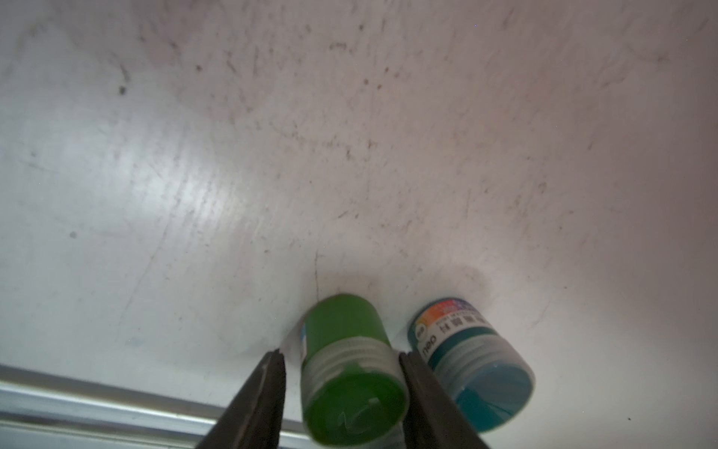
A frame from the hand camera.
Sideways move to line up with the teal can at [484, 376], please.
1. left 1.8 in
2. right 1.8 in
2
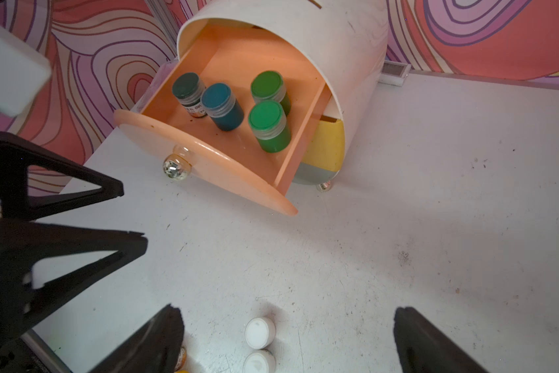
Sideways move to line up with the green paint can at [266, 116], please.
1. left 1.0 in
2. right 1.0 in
1
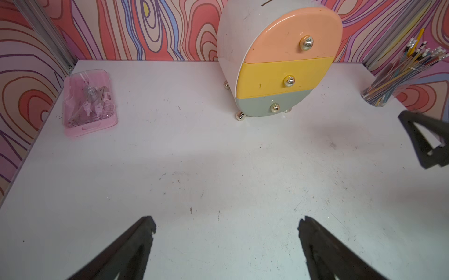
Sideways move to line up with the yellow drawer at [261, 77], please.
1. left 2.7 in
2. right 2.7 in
2
